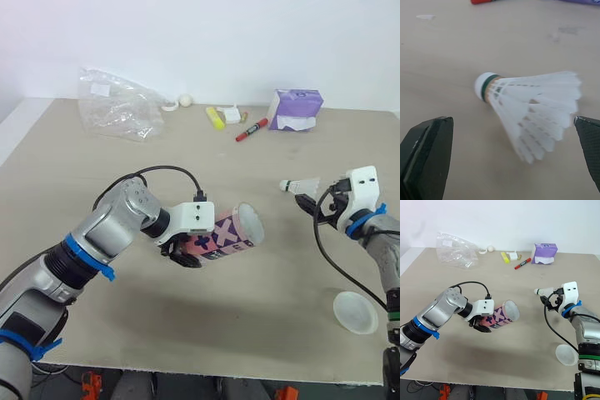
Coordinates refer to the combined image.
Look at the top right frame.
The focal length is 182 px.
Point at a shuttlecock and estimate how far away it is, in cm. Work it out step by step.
Position in the image: (532, 109)
Edge pixels: (527, 76), (528, 163)
Apparent size = sqrt((528 - 527)^2 + (163 - 76)^2) = 87 px
Physical size ≈ 6.9 cm
Depth = focal length * physical size / apparent size = 182 * 6.9 / 87 = 14.4 cm
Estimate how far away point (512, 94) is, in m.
0.14
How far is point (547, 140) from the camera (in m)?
0.13
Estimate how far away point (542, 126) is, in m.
0.13
